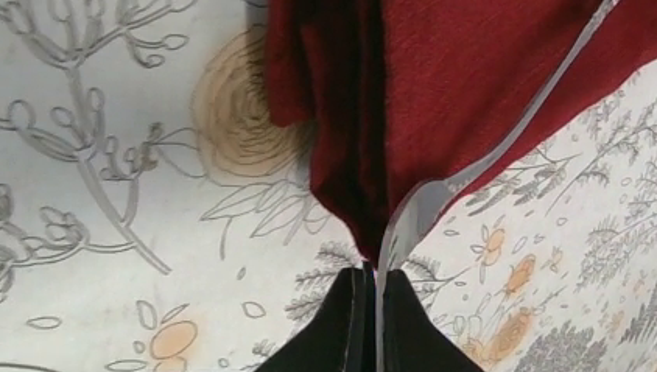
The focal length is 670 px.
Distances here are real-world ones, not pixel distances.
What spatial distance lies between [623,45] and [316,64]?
0.12 metres

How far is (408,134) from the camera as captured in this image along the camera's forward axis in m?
0.16

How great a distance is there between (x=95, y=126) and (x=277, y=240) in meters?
0.06

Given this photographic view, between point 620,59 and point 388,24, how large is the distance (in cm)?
11.6

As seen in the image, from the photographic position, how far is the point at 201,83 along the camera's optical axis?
147 mm

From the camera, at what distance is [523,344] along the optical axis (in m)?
0.33

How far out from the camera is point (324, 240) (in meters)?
0.20

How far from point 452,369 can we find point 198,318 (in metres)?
0.10

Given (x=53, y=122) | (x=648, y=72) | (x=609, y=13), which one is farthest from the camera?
(x=648, y=72)

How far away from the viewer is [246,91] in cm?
15.5

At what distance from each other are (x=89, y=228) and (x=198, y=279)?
0.114 feet

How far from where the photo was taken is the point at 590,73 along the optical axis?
211 mm

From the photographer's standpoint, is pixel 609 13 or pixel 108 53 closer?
pixel 108 53

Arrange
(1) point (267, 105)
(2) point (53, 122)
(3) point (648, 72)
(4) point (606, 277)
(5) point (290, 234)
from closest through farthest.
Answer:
(2) point (53, 122)
(1) point (267, 105)
(5) point (290, 234)
(3) point (648, 72)
(4) point (606, 277)

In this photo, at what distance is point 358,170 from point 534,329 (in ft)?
0.67

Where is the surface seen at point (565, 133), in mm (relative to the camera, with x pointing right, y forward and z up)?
(96, 262, 21)

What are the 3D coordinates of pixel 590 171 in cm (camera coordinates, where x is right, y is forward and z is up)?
(11.9, 29.2, 0.6)

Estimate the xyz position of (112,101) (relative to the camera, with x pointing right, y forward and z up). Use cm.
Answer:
(-4.2, 13.6, 1.7)

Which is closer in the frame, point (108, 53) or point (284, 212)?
point (108, 53)

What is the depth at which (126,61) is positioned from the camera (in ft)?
0.44

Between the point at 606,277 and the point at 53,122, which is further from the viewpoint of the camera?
the point at 606,277

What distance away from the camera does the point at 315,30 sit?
0.15m

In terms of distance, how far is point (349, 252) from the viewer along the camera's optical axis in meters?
0.20
